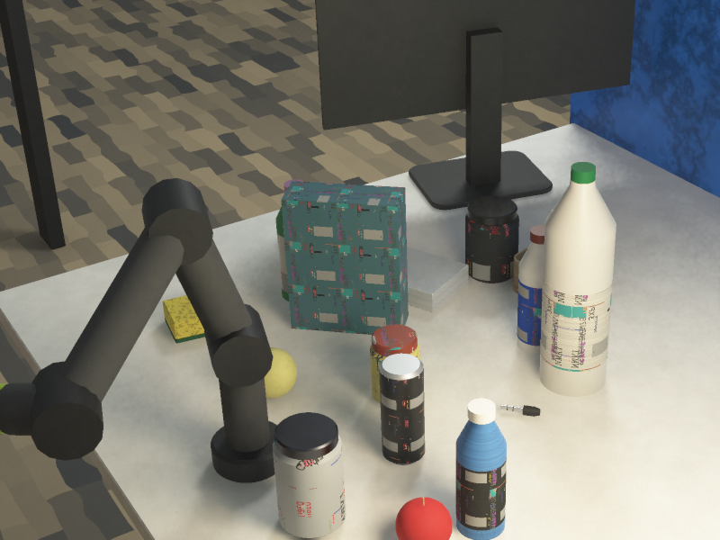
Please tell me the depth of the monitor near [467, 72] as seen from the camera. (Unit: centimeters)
211cm

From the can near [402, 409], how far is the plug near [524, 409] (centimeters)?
20cm

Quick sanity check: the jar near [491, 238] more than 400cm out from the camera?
no

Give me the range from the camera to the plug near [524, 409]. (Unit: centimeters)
163cm

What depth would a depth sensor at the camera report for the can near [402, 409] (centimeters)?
151cm

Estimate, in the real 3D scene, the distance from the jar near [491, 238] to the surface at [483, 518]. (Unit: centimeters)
57cm

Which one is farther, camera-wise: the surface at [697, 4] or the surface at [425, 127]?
the surface at [425, 127]

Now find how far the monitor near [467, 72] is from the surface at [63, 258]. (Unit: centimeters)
160cm

